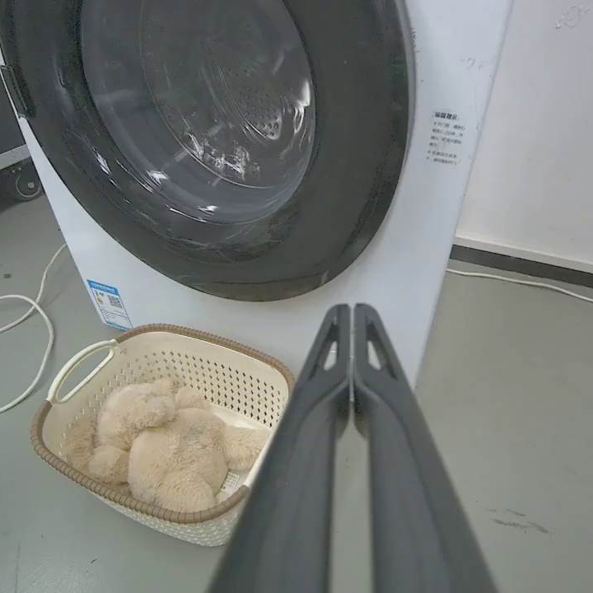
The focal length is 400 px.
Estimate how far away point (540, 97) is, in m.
0.784
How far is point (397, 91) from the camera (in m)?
0.328
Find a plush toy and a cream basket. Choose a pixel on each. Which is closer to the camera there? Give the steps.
Plush toy: pixel (170, 450), depth ~ 50.6 cm
Cream basket: pixel (243, 381), depth ~ 61.9 cm
Compare the depths: 50.6 < 61.9
Closer to the camera: plush toy
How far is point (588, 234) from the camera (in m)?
0.905
